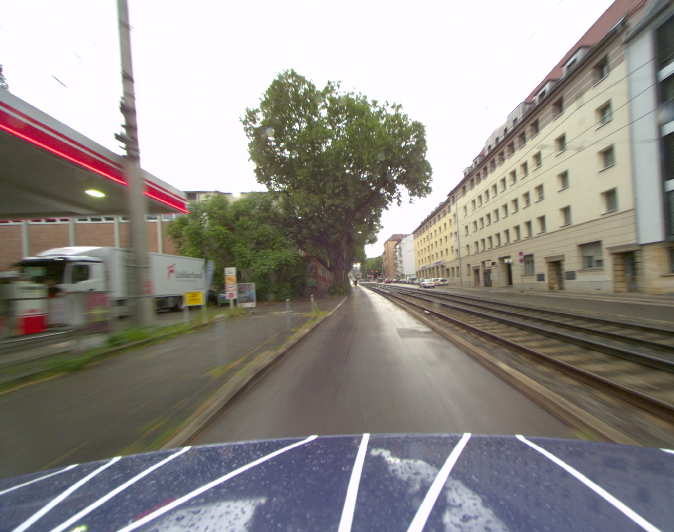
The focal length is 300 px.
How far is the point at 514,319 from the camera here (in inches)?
465

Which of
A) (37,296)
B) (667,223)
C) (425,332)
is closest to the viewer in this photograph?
(425,332)

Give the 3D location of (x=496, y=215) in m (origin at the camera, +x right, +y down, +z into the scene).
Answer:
(19.60, -6.13, 34.95)

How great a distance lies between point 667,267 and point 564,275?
8000mm

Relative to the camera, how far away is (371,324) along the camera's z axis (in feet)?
38.0

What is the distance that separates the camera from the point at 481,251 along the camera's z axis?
39.0 meters

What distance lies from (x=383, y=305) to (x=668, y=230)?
16816 mm

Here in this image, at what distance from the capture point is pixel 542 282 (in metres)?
25.9

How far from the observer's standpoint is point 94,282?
1473 centimetres

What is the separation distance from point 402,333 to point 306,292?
22183mm

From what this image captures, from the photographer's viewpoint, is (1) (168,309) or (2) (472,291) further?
(2) (472,291)

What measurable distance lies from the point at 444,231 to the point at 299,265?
47.7m

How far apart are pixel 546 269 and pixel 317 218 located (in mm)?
20994

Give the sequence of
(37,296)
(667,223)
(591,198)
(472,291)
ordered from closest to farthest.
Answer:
1. (37,296)
2. (667,223)
3. (591,198)
4. (472,291)

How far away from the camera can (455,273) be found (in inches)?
2347

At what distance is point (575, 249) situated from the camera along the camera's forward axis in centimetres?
2177

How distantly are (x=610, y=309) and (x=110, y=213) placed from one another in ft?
74.6

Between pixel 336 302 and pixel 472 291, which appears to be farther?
pixel 472 291

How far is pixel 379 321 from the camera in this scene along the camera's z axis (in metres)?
12.7

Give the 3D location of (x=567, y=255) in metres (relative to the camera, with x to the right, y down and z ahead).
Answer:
(18.96, -0.87, 22.64)

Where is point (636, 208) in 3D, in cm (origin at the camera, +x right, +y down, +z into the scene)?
(1849, -355, 1678)

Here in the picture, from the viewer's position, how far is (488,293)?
100ft

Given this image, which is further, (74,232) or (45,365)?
(74,232)
